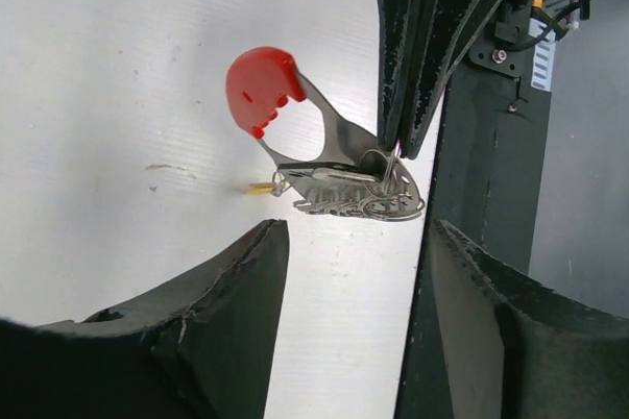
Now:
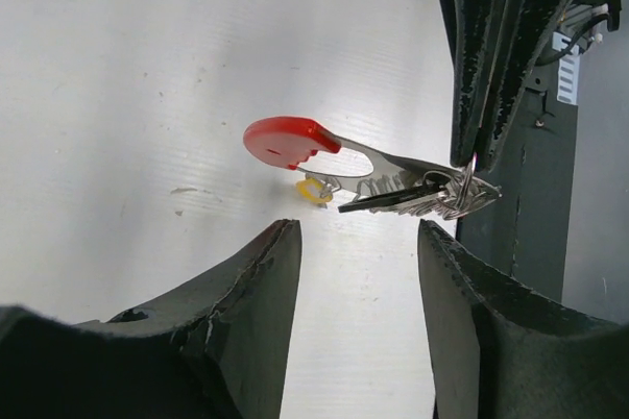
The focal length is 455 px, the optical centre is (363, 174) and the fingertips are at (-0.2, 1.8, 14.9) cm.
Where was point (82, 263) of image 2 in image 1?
[60, 236]
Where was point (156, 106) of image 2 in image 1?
[131, 84]
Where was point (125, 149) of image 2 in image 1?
[100, 125]
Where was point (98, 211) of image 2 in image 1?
[74, 185]
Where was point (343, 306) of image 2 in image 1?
[313, 282]
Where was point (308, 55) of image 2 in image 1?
[283, 36]
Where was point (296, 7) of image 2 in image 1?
out of view
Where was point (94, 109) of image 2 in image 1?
[69, 86]
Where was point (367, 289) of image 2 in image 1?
[337, 265]
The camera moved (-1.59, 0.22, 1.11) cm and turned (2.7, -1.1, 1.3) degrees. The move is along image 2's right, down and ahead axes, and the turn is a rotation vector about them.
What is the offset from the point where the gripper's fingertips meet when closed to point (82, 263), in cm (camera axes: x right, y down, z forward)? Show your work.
In image 1: (60, 236)
Lens distortion: small, but the point shifts too little to triangulate reliably
Depth by eye ≈ 29.8 cm
Right of the camera ≈ -18.6 cm
Down from the camera ≈ 5.9 cm
From the fingertips = (right, down, depth) - fingertips = (-18.6, 5.9, 29.8) - (-0.2, 1.8, 14.9) = (-18.4, 4.1, 14.9) cm
Between the fingers? no
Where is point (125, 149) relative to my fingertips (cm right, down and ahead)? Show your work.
In image 1: (100, 125)
Lens distortion: small, but the point shifts too little to triangulate reliably
Depth by eye ≈ 31.1 cm
Right of the camera = (x - centre x) × depth / focal length = (125 - 363) × 31.1 / 455 = -16.3 cm
Down from the camera = (y - centre y) × depth / focal length = (149 - 174) × 31.1 / 455 = -1.7 cm
From the fingertips = (right, down, depth) - fingertips = (-16.3, -1.7, 31.1) - (-0.2, 1.8, 14.9) = (-16.1, -3.5, 16.2) cm
Between the fingers? no
